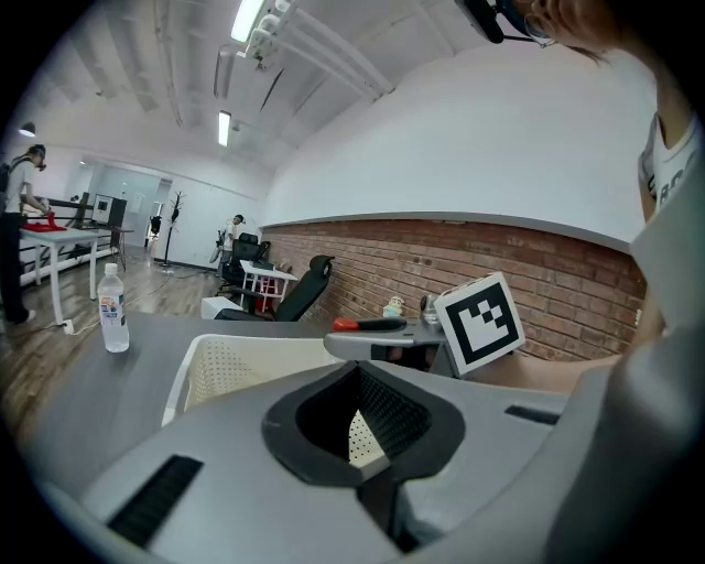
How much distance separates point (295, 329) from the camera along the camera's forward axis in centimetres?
64.4

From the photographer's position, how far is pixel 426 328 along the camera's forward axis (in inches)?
6.19

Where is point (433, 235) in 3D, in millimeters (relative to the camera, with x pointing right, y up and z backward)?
(439, 243, -843)

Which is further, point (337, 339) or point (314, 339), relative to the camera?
point (314, 339)

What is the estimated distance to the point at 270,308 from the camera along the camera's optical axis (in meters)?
2.498

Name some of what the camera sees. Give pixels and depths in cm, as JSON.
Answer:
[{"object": "basket wall", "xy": [220, 368], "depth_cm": 24.0}]

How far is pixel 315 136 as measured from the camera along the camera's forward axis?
2.219 metres

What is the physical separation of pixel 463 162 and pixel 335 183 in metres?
1.105

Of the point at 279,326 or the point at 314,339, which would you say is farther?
the point at 279,326

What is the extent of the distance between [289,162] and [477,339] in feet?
13.808

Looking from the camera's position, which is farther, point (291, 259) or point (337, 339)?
point (291, 259)

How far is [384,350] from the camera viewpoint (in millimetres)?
151

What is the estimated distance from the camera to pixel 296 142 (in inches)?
106.46

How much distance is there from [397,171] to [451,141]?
36.0cm

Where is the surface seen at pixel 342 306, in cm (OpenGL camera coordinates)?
(-8.6, -21.5, -129.4)

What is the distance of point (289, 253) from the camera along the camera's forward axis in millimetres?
2301

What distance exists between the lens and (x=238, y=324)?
0.548 metres

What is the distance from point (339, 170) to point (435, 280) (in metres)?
1.318
